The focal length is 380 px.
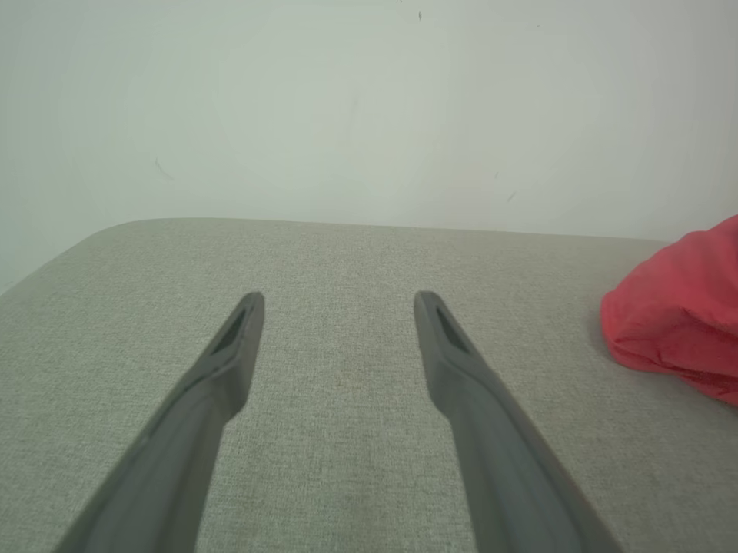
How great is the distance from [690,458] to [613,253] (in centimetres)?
27.4

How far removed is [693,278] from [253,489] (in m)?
0.284

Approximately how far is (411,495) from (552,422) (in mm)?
99

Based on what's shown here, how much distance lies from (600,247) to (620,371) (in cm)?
23.5

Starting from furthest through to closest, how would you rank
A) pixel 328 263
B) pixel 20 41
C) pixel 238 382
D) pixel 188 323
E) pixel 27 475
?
pixel 20 41 → pixel 328 263 → pixel 188 323 → pixel 27 475 → pixel 238 382

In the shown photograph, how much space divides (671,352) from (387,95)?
47.5cm

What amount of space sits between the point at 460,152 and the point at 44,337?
573 mm

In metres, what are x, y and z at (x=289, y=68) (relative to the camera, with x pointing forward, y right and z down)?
(0.536, -0.116, -0.302)

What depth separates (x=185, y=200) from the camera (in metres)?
0.615

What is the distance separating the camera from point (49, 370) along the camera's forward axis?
0.728ft

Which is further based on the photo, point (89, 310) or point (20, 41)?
point (20, 41)

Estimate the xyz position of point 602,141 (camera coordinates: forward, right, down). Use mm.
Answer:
(599, 357, -207)

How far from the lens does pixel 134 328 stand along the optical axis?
261mm

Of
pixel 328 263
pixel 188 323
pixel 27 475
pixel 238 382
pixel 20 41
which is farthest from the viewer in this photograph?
pixel 20 41

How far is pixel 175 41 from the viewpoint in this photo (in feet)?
1.679

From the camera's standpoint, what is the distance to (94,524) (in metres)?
0.046

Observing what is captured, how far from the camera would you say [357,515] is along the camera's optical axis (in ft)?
0.559

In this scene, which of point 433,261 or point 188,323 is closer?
point 188,323

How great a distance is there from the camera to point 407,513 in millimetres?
173

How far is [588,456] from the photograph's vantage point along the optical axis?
205 millimetres

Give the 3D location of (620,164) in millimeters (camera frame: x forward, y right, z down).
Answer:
(616, 396, -176)

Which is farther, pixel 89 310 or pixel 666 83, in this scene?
pixel 666 83

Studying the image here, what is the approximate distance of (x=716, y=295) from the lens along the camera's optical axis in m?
0.222
